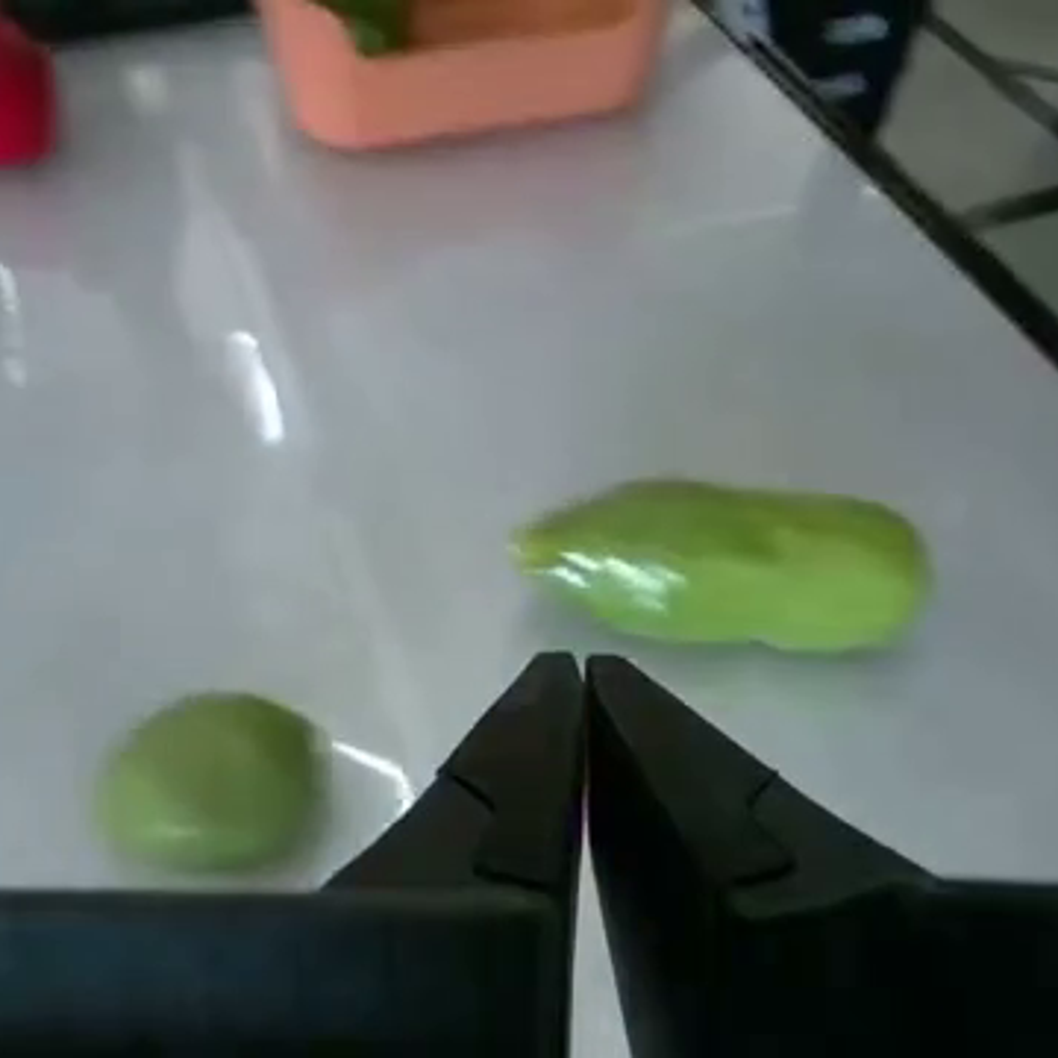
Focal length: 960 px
object width the small round green lime at column 213, row 774 (millimetres) ... 55
the small round green lime at column 213, row 774 z distance from camera (millimetres) ... 238
